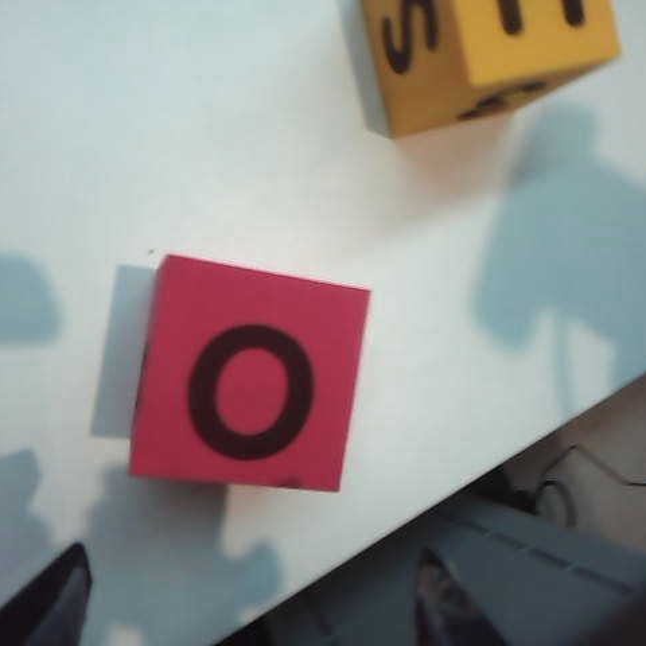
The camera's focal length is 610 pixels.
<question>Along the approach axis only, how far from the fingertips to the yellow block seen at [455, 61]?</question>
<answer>112 mm.</answer>
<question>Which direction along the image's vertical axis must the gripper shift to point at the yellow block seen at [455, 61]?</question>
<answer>Up.</answer>
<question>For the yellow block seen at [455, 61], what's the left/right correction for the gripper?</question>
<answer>47 mm right.</answer>
